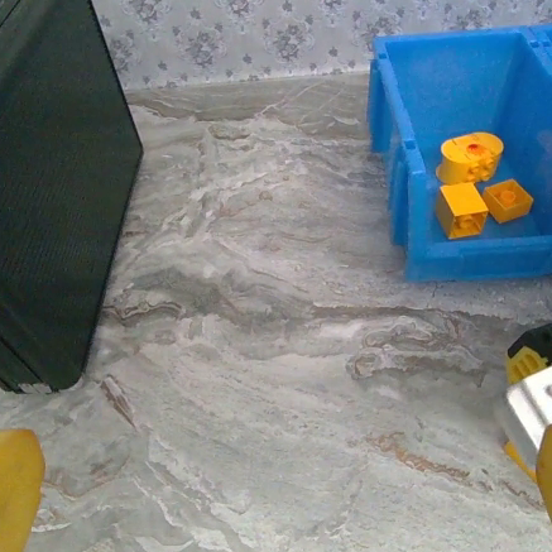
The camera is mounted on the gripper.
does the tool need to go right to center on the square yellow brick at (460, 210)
yes
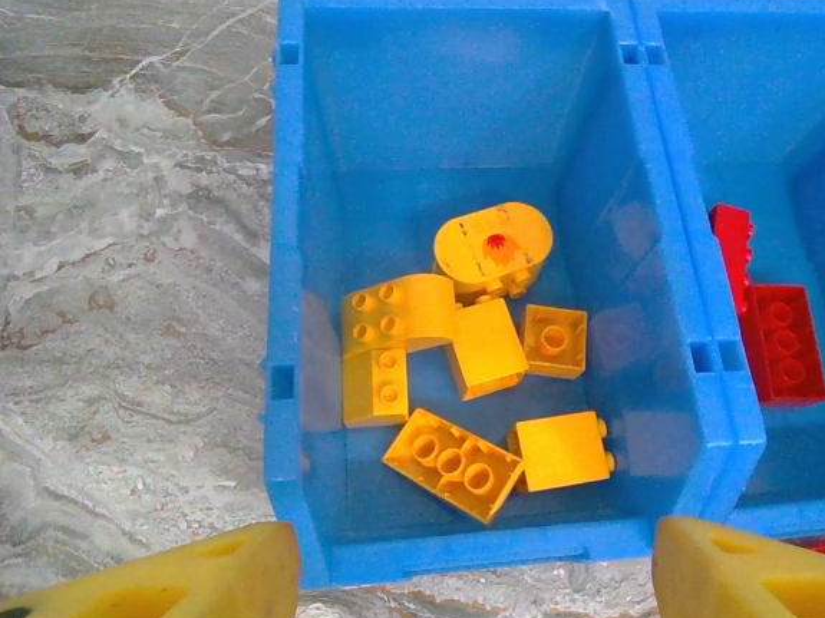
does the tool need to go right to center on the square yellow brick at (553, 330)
yes
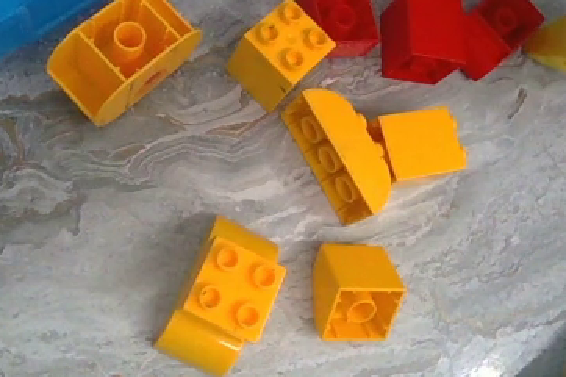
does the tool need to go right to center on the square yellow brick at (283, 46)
yes
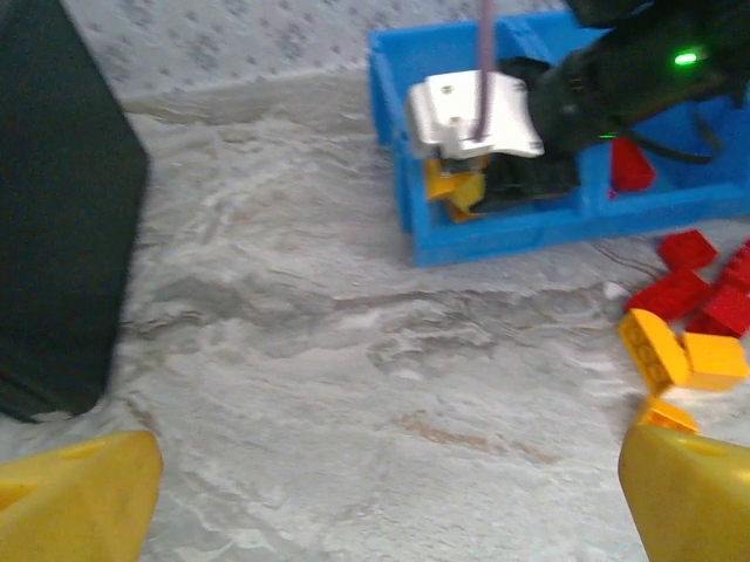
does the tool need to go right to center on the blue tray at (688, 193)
yes
